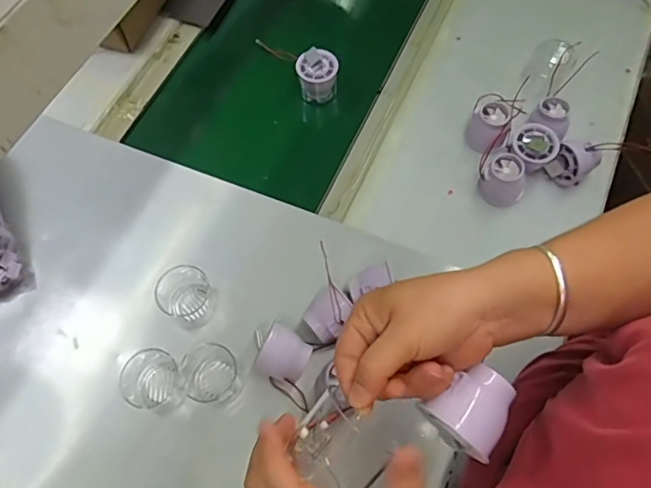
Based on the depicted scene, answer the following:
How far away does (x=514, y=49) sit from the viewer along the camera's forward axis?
33.15 inches

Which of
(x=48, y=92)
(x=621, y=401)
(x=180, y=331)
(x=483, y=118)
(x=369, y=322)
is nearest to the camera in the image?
(x=48, y=92)

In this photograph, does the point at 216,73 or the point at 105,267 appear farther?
the point at 216,73

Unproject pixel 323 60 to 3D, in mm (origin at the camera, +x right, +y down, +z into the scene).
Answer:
(-3, -259, 757)

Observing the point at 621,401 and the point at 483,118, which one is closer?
the point at 621,401

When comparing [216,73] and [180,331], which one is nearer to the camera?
[180,331]

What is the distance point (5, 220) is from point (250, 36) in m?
0.432

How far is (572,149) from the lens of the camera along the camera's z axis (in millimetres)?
690

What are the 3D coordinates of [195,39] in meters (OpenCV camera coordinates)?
(-0.202, -0.317, 0.834)

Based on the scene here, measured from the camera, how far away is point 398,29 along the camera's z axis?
0.998 meters

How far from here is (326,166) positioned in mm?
851

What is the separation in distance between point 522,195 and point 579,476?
49.5 centimetres

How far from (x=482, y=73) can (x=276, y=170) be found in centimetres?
35.0

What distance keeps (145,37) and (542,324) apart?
721mm

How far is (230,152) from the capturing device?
2.699 ft

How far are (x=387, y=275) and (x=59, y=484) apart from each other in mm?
386

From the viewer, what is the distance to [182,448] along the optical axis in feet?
1.873

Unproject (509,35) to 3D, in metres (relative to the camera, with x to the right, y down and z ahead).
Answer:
(0.290, -0.330, 0.849)

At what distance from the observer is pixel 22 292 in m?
0.642

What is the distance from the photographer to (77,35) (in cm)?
22.5

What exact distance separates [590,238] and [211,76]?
626 millimetres

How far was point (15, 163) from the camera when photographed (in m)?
0.692

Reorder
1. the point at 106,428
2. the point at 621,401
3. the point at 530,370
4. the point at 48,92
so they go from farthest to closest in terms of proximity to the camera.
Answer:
1. the point at 106,428
2. the point at 530,370
3. the point at 621,401
4. the point at 48,92
